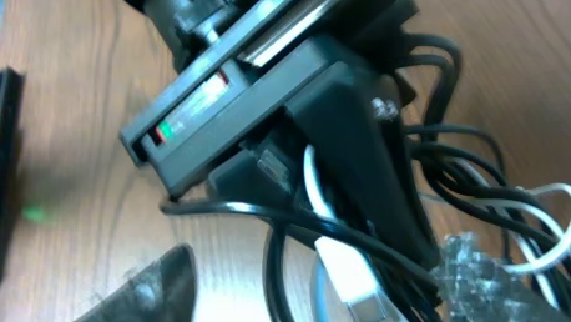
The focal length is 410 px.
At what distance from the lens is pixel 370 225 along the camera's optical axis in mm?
118

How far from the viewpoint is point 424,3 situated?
0.407 meters

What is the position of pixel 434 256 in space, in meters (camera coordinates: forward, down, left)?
(0.125, 0.030, -0.046)

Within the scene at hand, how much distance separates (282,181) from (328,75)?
34mm

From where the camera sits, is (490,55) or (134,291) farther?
(490,55)

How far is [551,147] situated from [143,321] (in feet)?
1.082

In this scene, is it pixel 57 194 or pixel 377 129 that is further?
pixel 57 194

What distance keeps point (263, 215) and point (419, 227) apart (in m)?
0.052

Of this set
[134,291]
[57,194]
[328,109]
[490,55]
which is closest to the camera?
[134,291]

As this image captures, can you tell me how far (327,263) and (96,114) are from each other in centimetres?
44.9

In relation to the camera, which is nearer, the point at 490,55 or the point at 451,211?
the point at 451,211

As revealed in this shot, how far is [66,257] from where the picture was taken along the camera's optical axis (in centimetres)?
40.9

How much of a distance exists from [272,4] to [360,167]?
0.050 m

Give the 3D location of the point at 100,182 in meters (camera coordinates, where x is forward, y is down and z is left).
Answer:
(0.438, 0.022, 0.194)

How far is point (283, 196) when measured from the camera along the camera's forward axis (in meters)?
0.118

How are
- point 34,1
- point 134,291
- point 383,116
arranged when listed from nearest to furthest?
1. point 134,291
2. point 383,116
3. point 34,1

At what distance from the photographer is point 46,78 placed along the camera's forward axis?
557 mm

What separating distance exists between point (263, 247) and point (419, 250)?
0.239 meters

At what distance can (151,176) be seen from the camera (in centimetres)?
42.1

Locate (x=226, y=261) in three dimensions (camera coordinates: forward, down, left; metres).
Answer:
(0.351, 0.085, 0.049)

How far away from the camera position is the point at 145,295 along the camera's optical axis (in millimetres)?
74

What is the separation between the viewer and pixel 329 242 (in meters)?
0.119

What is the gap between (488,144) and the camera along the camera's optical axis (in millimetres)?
319
